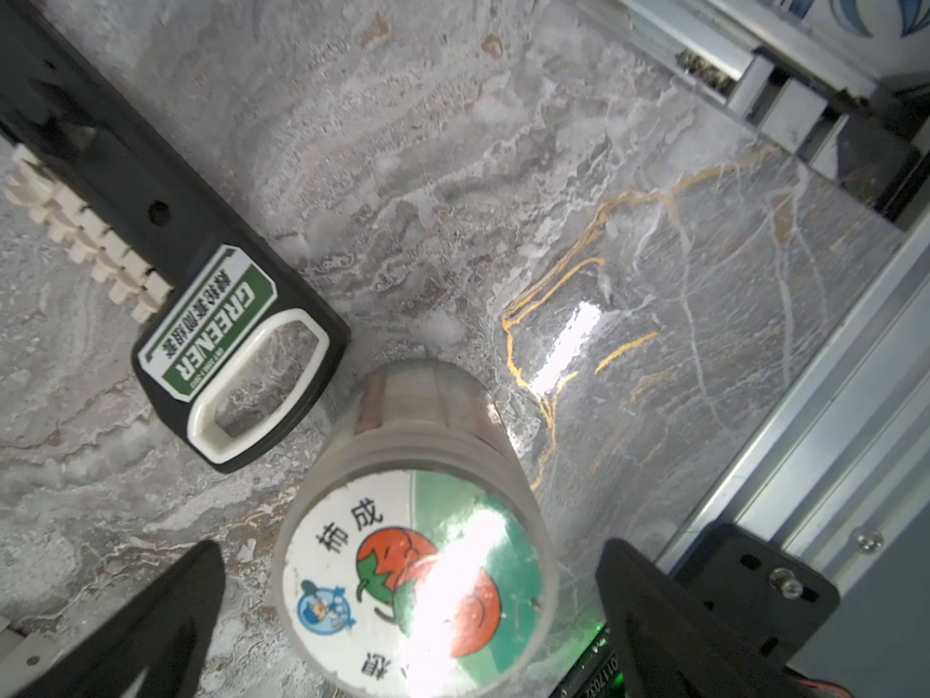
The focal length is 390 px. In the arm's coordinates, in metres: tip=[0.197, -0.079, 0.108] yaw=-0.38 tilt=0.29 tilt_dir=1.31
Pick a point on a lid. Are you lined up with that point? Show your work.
Lid: pixel (407, 580)
Going straight down, the gripper lands at: (420, 523)
Offset right in the image: about -0.004 m
Offset up in the image: about -0.018 m
Image right, in the arm's axes = (cos(yaw), sin(yaw)) = (cos(-0.38), sin(-0.38)) = (0.929, -0.371)
Image up, in the arm's axes = (-sin(yaw), cos(yaw)) = (0.371, 0.929)
Move = offset right * image right + offset up * image up = -0.004 * (0.929, -0.371) + (-0.018) * (0.371, 0.929) = (-0.010, -0.015) m
Target = tip + move = (0.197, -0.079) + (-0.010, -0.015) = (0.187, -0.094) m
Length of the move = sqrt((-0.010)^2 + (-0.015)^2) = 0.018 m
Lined up (within 0.02 m)? 0.018 < 0.02, so yes
